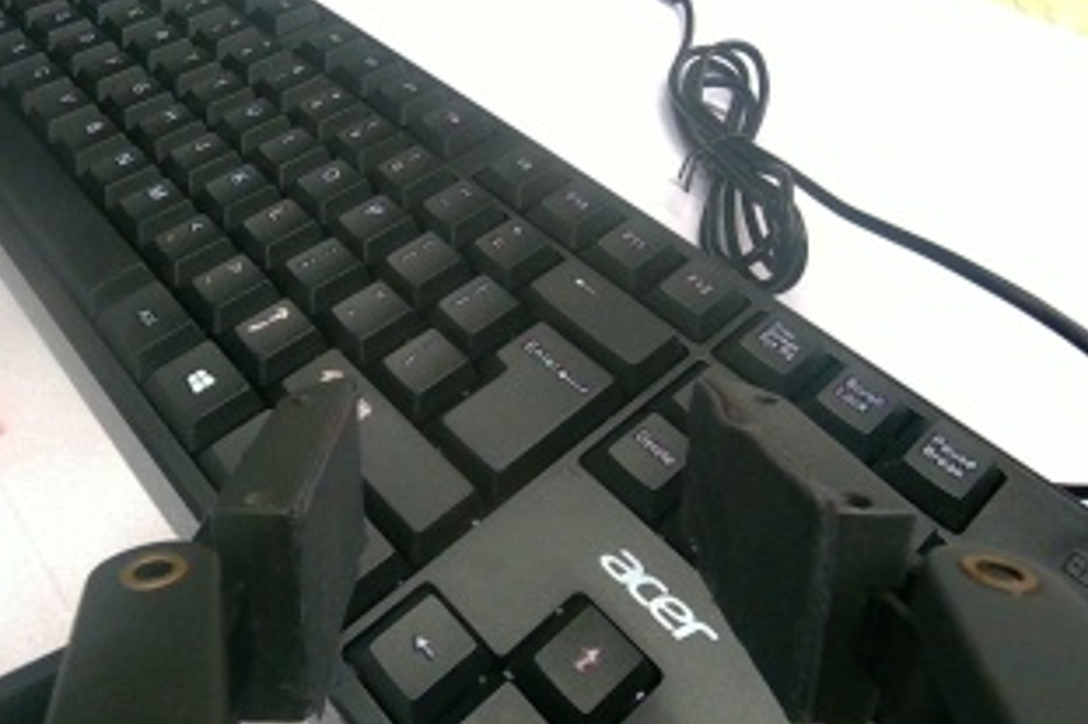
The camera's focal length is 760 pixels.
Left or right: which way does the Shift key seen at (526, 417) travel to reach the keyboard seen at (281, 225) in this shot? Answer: left
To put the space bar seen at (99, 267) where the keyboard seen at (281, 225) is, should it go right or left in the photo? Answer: right
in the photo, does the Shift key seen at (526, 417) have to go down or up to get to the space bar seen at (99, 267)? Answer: up
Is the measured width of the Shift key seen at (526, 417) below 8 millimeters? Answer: nope
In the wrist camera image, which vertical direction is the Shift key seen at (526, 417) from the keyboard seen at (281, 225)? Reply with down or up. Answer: down
